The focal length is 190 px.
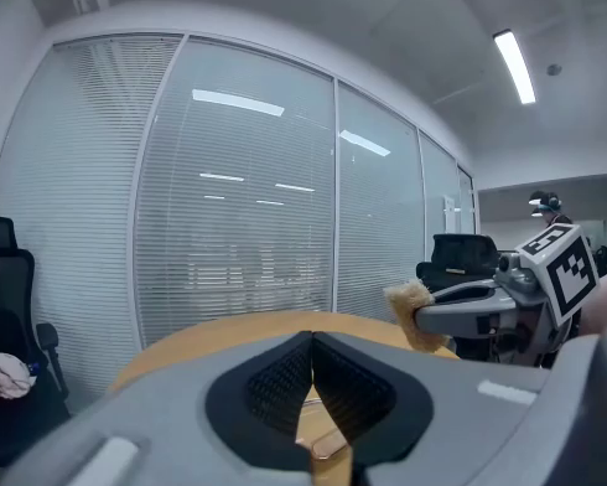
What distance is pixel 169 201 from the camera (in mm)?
799

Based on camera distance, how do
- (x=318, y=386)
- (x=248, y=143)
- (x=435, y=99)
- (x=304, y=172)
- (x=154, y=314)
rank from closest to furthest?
(x=318, y=386) → (x=154, y=314) → (x=248, y=143) → (x=304, y=172) → (x=435, y=99)

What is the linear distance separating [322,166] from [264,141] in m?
0.400

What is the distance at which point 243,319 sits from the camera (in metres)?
0.831

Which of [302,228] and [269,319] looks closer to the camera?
[269,319]

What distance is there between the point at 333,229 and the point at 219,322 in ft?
2.754

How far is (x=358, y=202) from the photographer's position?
128.4 centimetres

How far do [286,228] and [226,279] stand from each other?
1.409 ft

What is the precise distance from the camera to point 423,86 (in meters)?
1.900

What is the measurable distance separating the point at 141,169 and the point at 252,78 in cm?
86.5

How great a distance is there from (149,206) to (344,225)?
1131 mm

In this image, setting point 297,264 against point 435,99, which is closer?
point 297,264

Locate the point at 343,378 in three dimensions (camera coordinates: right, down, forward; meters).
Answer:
(0.019, 0.065, 0.077)

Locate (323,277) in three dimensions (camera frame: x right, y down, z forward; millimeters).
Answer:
(128, 216, 1161)

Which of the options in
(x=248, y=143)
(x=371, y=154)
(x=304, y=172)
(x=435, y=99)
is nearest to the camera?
(x=248, y=143)

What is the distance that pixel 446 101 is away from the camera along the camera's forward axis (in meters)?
2.027

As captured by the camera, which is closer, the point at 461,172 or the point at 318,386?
the point at 318,386

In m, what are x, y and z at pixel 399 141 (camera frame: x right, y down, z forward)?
(0.927, -0.985, 1.556)

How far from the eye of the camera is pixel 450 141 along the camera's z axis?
2.200 meters

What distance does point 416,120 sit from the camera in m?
1.764

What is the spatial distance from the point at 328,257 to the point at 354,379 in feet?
3.660

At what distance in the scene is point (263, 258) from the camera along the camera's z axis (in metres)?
1.000

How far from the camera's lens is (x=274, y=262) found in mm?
1027
